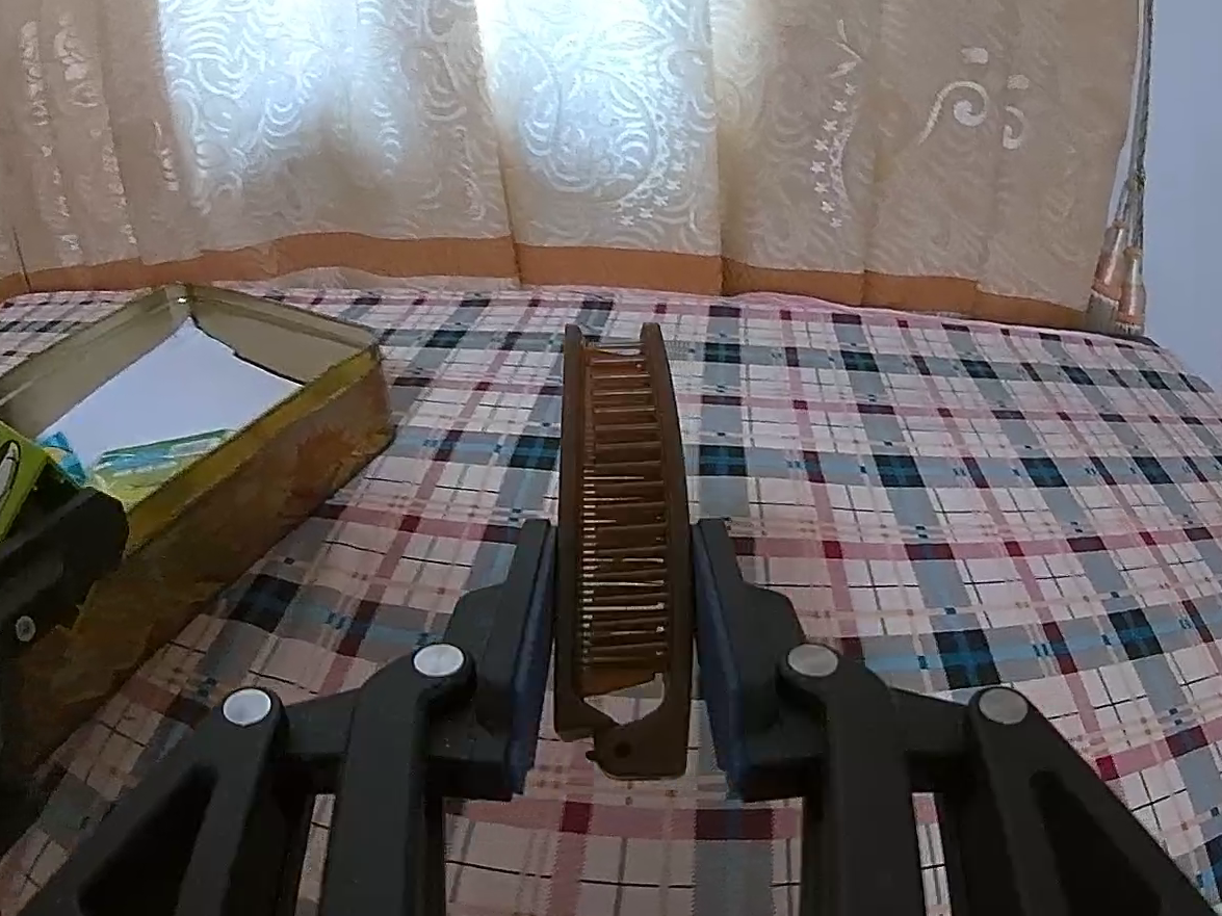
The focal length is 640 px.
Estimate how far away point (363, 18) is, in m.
0.366
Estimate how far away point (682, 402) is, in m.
0.326
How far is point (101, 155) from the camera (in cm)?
41.6
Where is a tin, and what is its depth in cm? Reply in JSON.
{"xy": [268, 479], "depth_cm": 21.2}
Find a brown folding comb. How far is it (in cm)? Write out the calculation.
Position in the image: (619, 490)
Edge pixels: (556, 550), (691, 551)
Span in the image = √((691 - 556)² + (551 - 550)²) = 135 px
Actual span ≈ 2.4 cm
Distance from the camera = focal length · actual span / span in the image = 640 · 2.4 / 135 = 11.4 cm
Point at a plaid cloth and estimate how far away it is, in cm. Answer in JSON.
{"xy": [976, 490], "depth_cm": 25.7}
